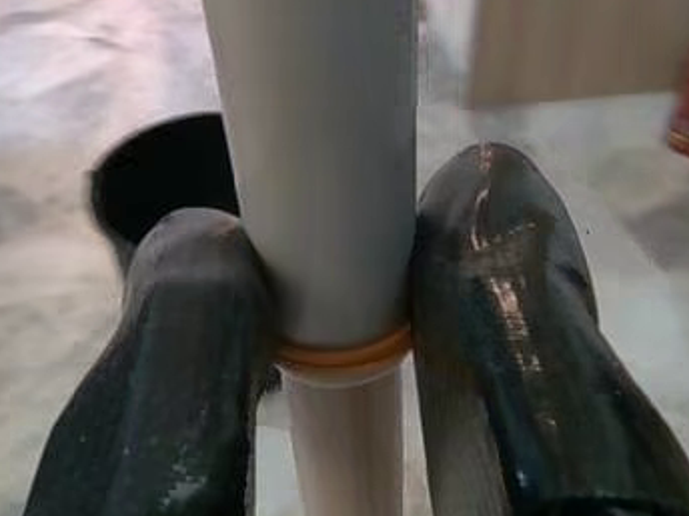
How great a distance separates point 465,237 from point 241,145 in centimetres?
2.6

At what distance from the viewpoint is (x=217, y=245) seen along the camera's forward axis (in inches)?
3.38

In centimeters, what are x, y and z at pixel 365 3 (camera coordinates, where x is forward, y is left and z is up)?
(7.1, -0.2, 2.3)

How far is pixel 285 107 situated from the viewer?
3.03 inches

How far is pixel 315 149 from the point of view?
0.262ft

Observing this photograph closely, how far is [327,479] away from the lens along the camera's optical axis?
4.96 inches

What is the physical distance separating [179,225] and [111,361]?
0.081 feet

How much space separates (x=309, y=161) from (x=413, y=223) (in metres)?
0.019

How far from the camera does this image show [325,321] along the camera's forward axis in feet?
0.316

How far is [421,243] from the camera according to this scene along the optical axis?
9.5cm

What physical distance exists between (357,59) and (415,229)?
0.027 m

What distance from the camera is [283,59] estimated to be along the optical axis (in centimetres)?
7.3

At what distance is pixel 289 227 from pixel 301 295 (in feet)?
0.033

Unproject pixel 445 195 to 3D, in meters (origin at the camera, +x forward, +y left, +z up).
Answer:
(0.097, -0.012, 0.008)

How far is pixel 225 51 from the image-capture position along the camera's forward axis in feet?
0.251

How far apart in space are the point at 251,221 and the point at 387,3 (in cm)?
3.0

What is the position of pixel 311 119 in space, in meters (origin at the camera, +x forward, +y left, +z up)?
(0.077, 0.003, 0.013)

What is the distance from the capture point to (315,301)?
0.094 m
